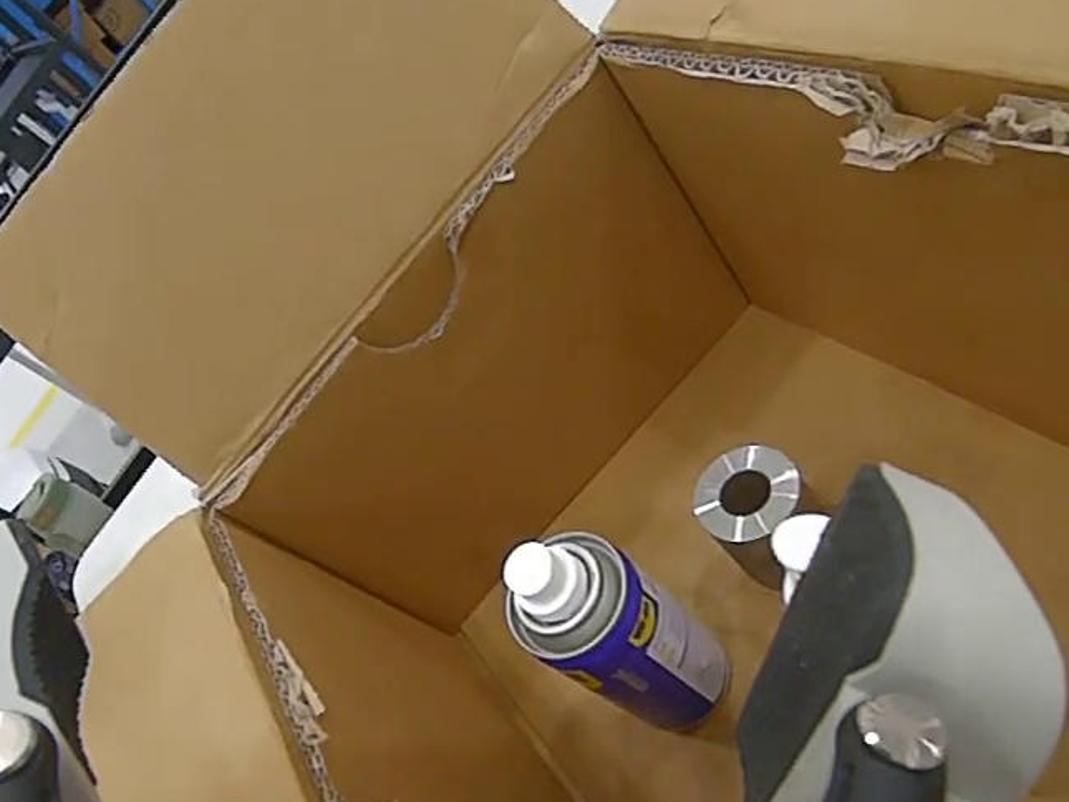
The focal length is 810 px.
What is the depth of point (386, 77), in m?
0.291
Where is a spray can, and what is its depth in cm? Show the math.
Pixel: (615, 630)
Edge pixels: (578, 682), (647, 579)
Span in the image = √((647 − 578)² + (682 − 579)²) = 124 px
Actual span ≈ 3.9 cm
Distance = focal length × actual span ÷ span in the image = 810 × 3.9 ÷ 124 = 25.5 cm
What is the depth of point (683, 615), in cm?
27.9
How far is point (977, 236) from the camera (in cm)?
21.5
